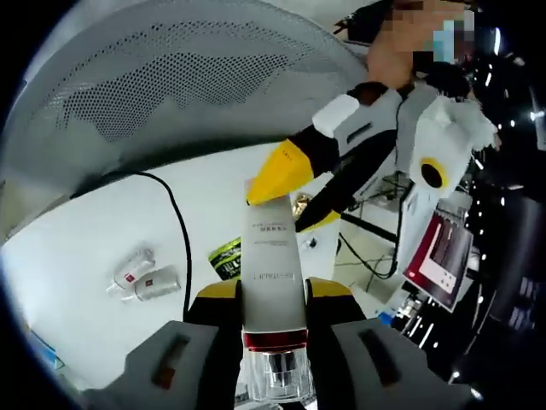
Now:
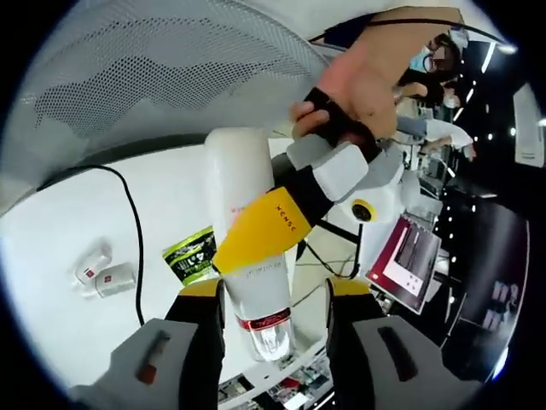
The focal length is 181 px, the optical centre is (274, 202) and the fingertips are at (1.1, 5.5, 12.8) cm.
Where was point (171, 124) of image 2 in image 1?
[205, 127]
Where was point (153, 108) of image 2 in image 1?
[184, 110]
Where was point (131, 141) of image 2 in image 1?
[166, 146]
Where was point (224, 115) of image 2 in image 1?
[257, 116]
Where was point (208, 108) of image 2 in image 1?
[240, 109]
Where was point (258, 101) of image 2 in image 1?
[290, 98]
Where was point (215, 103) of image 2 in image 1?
[248, 104]
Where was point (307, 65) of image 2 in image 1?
[337, 59]
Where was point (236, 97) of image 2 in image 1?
[268, 96]
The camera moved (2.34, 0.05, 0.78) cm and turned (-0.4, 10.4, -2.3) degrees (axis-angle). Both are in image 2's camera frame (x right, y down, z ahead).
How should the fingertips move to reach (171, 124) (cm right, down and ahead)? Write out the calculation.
Match in image 1: (205, 127)
Lens distortion: too large to triangulate
Estimated depth ~ 21.1 cm
Right of the camera ~ -14.8 cm
Down from the camera ~ -11.1 cm
Offset = (right, down, depth) - fingertips = (-14.8, -11.1, 21.1) - (1.1, 5.5, 12.8) = (-15.9, -16.6, 8.3) cm
Would closing now pinch that exact spot? no
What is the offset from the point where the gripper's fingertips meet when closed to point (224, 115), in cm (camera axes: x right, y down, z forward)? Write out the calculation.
Match in image 1: (257, 116)
Lens distortion: too large to triangulate
Estimated depth ~ 24.6 cm
Right of the camera ~ -7.6 cm
Down from the camera ~ -13.1 cm
Offset = (right, down, depth) - fingertips = (-7.6, -13.1, 24.6) - (1.1, 5.5, 12.8) = (-8.7, -18.6, 11.8) cm
Would closing now pinch that exact spot? no
